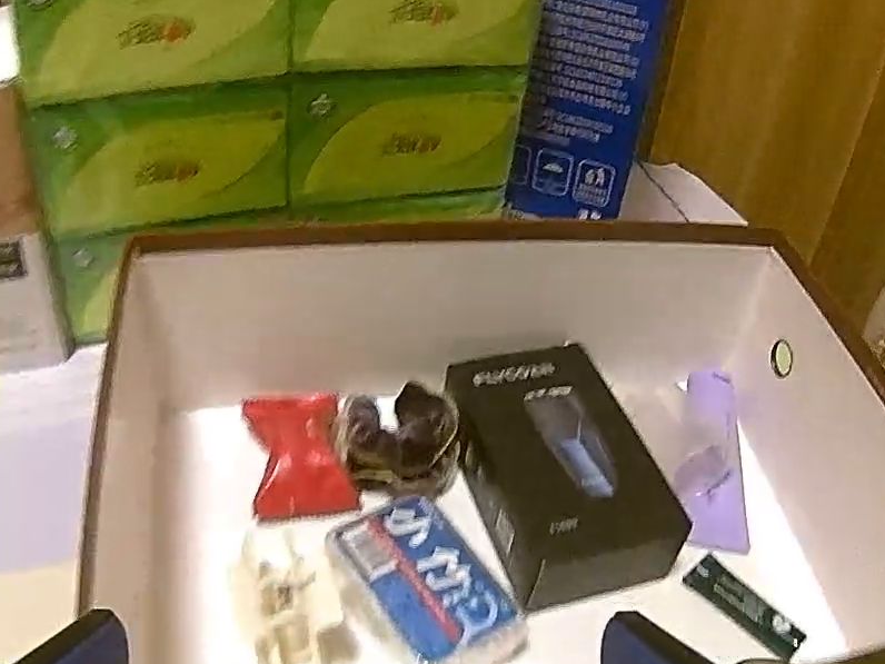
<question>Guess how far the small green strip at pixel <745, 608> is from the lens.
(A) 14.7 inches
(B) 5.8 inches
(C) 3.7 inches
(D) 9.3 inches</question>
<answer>A</answer>
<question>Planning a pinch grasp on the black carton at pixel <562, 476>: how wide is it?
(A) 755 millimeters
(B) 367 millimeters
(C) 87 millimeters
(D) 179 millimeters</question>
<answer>C</answer>
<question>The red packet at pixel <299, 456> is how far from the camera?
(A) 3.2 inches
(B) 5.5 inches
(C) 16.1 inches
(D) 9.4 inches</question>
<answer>C</answer>
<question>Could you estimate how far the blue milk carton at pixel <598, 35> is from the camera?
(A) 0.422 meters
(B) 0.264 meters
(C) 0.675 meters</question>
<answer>A</answer>
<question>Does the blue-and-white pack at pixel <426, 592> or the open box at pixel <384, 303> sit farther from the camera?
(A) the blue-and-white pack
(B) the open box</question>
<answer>B</answer>
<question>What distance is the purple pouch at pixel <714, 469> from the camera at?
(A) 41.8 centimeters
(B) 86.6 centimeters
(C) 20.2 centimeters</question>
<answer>A</answer>
